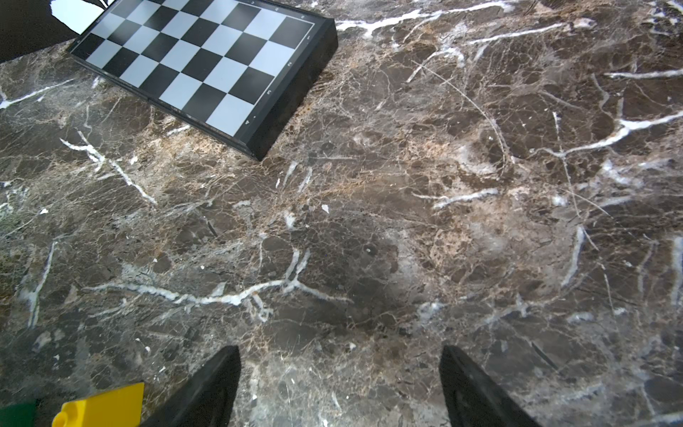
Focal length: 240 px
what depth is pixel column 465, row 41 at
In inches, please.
9.0 inches
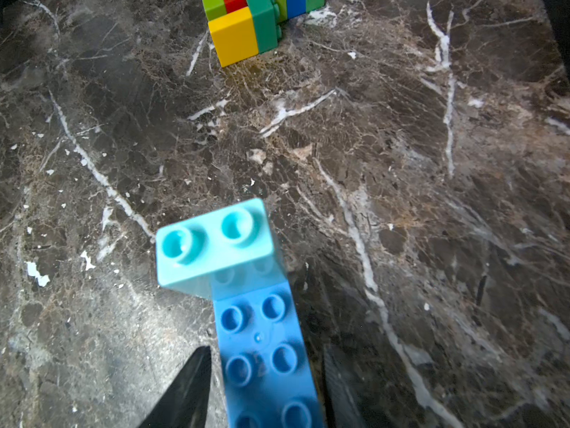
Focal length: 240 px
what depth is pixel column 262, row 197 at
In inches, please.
7.0 inches
